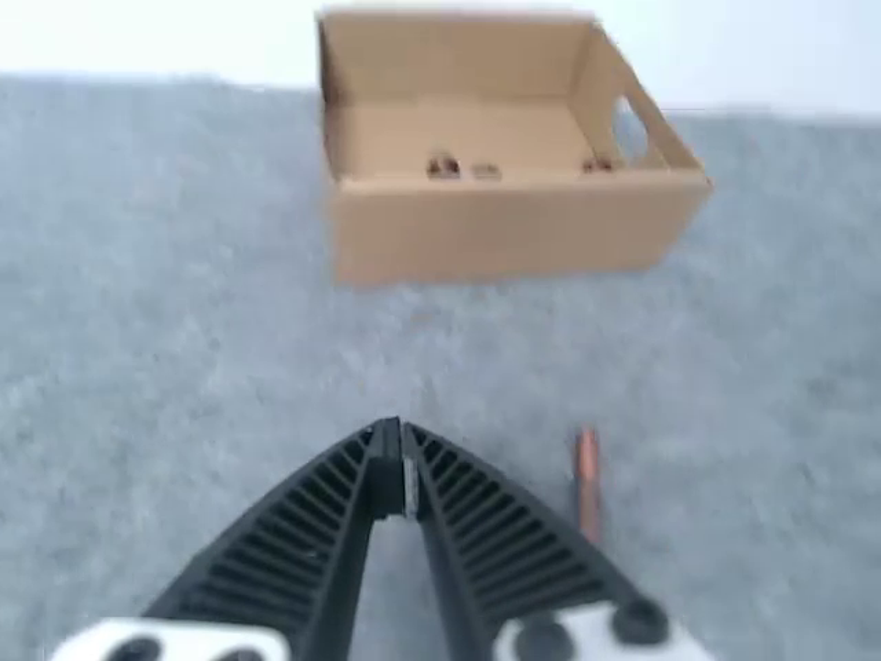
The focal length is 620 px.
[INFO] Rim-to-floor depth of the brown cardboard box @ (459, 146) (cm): 7 centimeters
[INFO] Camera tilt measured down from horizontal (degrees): 50 degrees
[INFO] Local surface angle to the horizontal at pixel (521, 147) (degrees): 1 degree
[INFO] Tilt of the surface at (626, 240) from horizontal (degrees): 87 degrees
